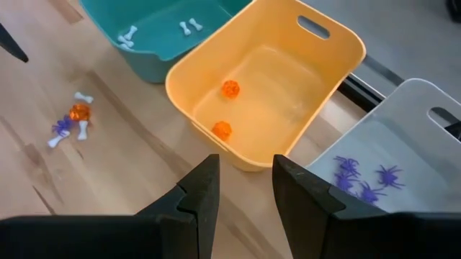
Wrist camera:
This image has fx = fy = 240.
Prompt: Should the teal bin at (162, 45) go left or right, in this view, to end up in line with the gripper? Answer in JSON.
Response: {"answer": "right"}

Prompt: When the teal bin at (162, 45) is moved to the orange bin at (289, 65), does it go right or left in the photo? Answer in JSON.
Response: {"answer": "right"}

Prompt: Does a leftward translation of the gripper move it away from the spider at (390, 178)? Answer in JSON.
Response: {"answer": true}

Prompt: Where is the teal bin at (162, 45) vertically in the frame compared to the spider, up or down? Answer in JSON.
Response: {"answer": "up"}

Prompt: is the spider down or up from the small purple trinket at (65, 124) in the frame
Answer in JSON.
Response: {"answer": "down"}

